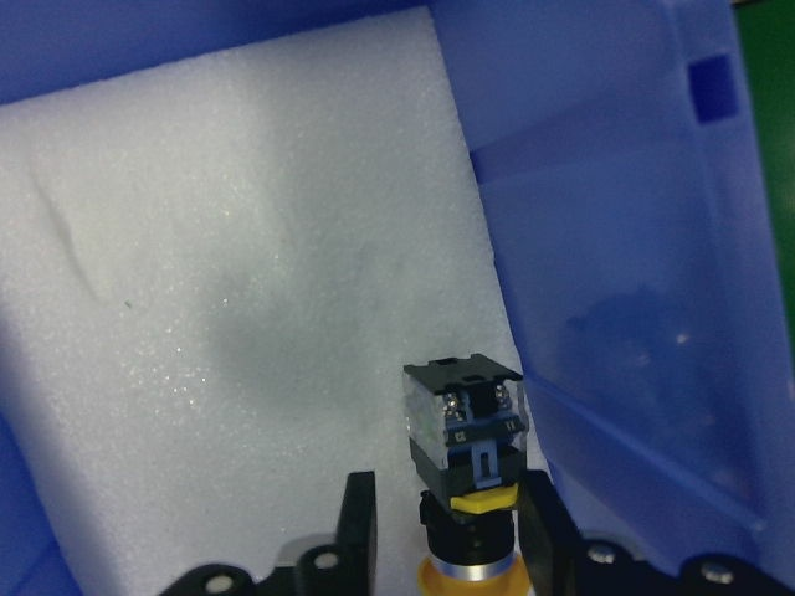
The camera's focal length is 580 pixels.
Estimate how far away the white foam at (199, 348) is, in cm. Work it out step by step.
True span ≈ 16.3 cm
Edges: (16, 390), (496, 281)
Span in the image = sqrt((496 - 16)^2 + (390 - 281)^2) = 492 px
Distance from the camera = focal length * true span / span in the image = 580 * 16.3 / 492 = 19.2 cm
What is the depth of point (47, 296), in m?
0.183
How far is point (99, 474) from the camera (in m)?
0.190
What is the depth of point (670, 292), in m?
0.117
